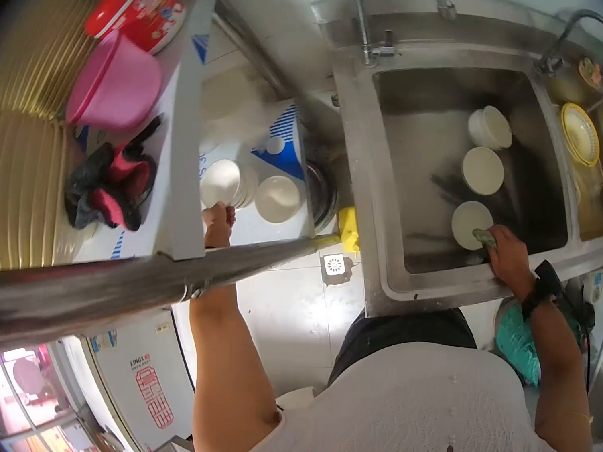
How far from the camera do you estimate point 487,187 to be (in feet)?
1.610

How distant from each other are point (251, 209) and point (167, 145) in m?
0.402

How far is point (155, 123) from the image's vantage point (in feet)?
0.676

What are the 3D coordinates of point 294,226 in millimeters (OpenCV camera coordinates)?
(-17, 2, 622)

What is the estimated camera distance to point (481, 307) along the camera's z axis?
113.5 cm

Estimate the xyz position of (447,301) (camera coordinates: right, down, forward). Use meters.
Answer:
(0.264, 0.137, 0.375)

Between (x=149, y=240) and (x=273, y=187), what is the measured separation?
420mm

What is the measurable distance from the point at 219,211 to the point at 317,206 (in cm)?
47.4

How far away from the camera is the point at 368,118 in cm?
42.8

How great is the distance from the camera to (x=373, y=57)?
1.341 ft

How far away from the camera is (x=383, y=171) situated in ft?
1.370

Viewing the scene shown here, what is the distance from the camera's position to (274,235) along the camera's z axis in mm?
605

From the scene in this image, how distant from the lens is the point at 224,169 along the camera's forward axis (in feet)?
1.829

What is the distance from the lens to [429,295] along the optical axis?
0.385 meters

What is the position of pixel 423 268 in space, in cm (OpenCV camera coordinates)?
(23.7, 8.3, 43.7)
